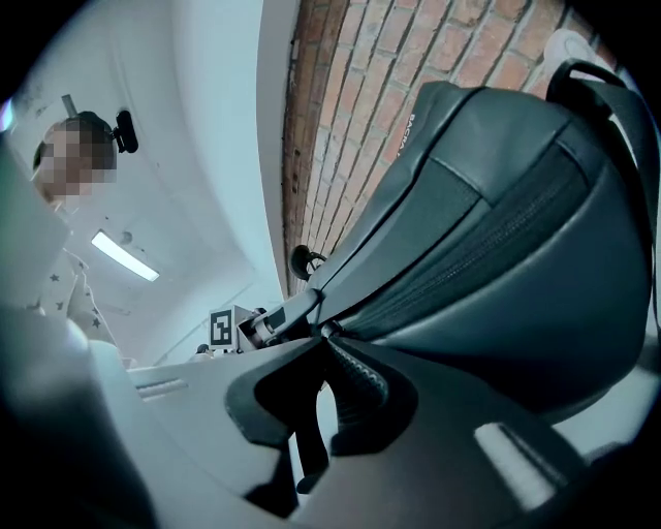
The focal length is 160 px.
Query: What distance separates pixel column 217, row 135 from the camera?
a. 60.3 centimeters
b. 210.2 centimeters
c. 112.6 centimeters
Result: a. 60.3 centimeters
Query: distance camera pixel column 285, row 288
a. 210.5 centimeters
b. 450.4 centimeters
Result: a. 210.5 centimeters
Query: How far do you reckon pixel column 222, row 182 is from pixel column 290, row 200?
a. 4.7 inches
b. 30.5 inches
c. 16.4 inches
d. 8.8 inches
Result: b. 30.5 inches
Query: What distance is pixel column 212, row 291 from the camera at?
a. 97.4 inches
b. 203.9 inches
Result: a. 97.4 inches
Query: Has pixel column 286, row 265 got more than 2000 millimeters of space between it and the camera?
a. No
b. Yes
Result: a. No
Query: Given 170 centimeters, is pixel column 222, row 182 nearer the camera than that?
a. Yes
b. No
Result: a. Yes
